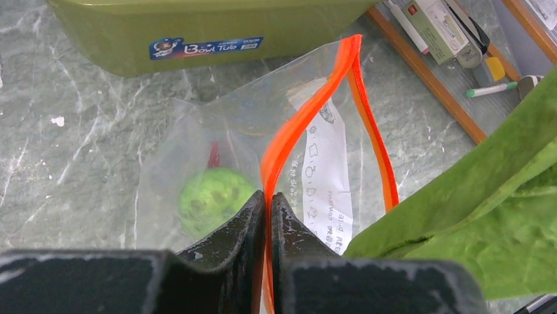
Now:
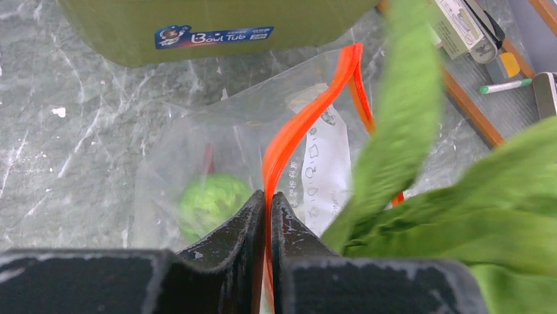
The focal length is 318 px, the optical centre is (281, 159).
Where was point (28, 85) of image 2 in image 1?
[28, 96]
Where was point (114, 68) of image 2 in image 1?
[111, 78]
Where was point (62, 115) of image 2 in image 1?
[60, 124]
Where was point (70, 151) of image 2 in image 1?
[68, 159]
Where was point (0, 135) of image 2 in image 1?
[1, 144]
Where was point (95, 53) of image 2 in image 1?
[92, 64]
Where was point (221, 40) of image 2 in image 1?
[213, 51]
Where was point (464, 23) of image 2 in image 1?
[450, 29]
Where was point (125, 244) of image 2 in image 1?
[124, 247]
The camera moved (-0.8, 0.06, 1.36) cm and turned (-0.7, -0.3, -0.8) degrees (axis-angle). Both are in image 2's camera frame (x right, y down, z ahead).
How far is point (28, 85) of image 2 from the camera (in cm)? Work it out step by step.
Match in image 1: (28, 96)
Lens distortion: small
With the camera's turn undone = (28, 96) rotated by (0.7, 0.3, 0.8) degrees = (31, 89)
Parallax in y = 89 - 85 = 4 px, too small to triangulate
Depth: about 32.8 cm
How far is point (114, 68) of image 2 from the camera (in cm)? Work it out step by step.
Match in image 1: (111, 78)
Lens distortion: small
With the camera's turn undone = (111, 78) rotated by (0.7, 0.3, 0.8) degrees = (114, 72)
Parallax in y = 72 - 68 = 4 px, too small to triangulate
Depth: about 35.9 cm
